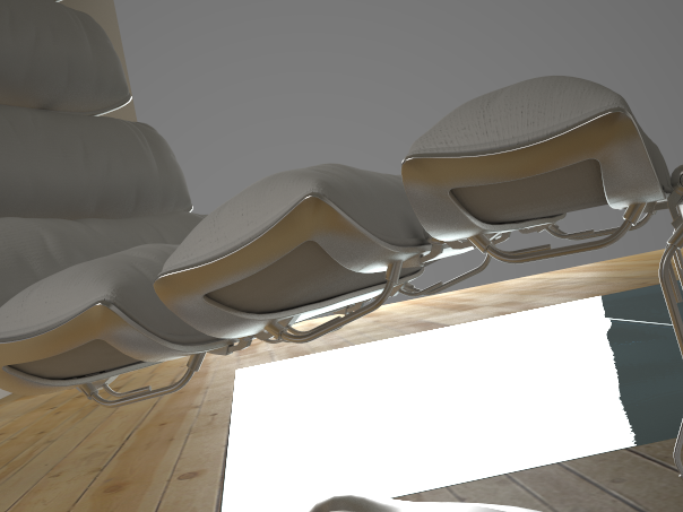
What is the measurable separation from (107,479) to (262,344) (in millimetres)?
3012

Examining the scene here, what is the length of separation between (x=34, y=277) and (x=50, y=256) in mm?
31

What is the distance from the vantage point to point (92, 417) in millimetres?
2970

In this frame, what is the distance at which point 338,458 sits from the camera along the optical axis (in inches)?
63.4

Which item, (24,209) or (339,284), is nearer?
(339,284)

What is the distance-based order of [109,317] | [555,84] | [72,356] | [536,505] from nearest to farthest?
[555,84] → [109,317] → [72,356] → [536,505]

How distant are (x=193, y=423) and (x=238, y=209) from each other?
6.13 ft

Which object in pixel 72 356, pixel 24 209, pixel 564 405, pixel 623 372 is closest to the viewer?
pixel 72 356

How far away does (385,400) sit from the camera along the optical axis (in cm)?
215

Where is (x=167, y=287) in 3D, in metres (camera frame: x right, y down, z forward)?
(-0.10, 0.02, 0.60)

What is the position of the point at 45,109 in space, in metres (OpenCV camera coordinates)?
(-0.33, -0.16, 1.11)

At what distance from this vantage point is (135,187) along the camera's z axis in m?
1.06

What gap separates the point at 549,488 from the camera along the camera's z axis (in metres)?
1.18

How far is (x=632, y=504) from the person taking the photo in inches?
41.6

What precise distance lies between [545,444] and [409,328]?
262 cm

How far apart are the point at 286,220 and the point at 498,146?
125 millimetres

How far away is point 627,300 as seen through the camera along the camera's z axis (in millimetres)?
3417

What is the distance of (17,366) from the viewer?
2.18ft

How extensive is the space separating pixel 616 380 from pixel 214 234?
1.40 meters

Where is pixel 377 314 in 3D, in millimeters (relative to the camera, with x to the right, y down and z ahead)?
(192, 318, 5436)

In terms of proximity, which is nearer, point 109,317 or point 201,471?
point 109,317

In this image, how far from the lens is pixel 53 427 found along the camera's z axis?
289 centimetres
